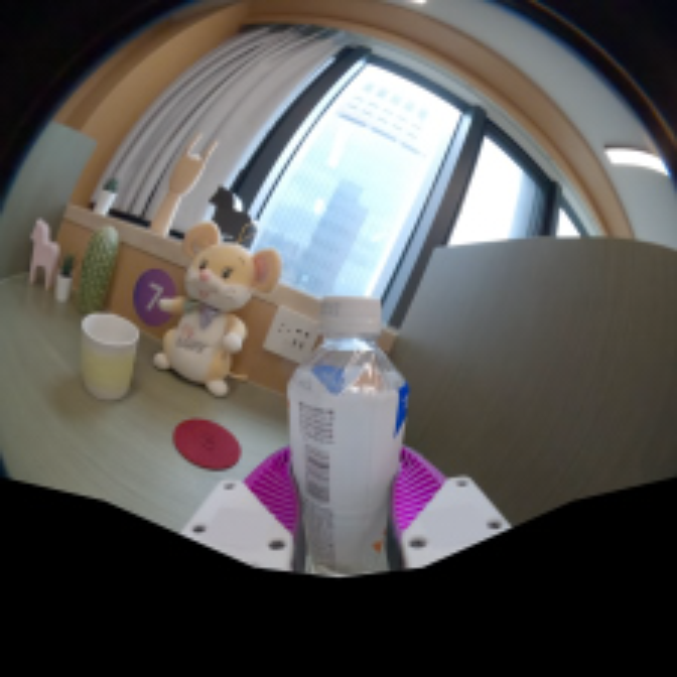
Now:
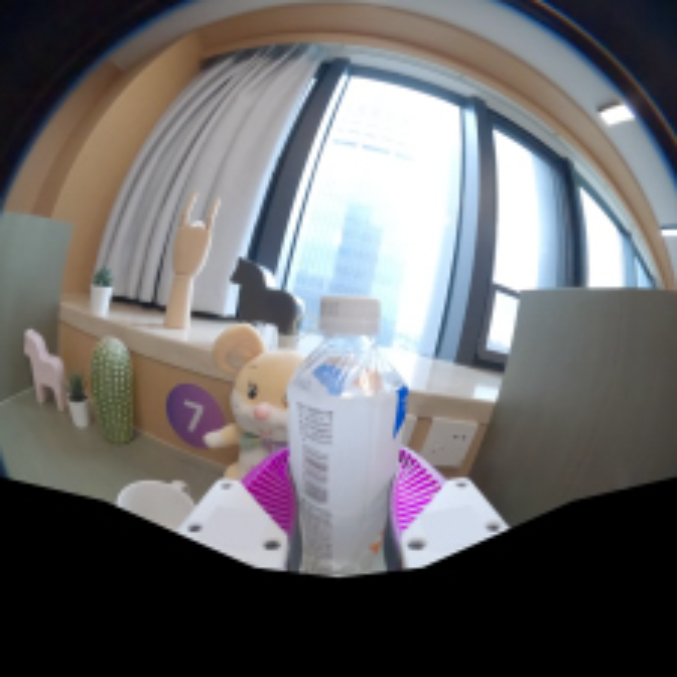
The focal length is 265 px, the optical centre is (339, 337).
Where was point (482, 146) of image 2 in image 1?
[466, 146]
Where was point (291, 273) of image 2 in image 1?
[265, 212]
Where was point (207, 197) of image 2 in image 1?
[208, 139]
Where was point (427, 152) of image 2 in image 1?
[415, 140]
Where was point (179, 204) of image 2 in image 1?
[185, 140]
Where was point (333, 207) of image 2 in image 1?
[314, 167]
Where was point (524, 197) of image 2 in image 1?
[499, 201]
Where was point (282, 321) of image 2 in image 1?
[239, 234]
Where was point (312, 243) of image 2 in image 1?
[288, 194]
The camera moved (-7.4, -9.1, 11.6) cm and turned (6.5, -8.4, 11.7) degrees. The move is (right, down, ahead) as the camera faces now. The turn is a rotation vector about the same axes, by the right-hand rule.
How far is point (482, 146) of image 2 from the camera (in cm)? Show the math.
Match in image 1: (466, 146)
Lens distortion: too large to triangulate
Depth ≈ 82.8 cm
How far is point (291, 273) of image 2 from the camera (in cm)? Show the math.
Match in image 1: (265, 212)
Lens distortion: too large to triangulate
Depth ≈ 99.4 cm
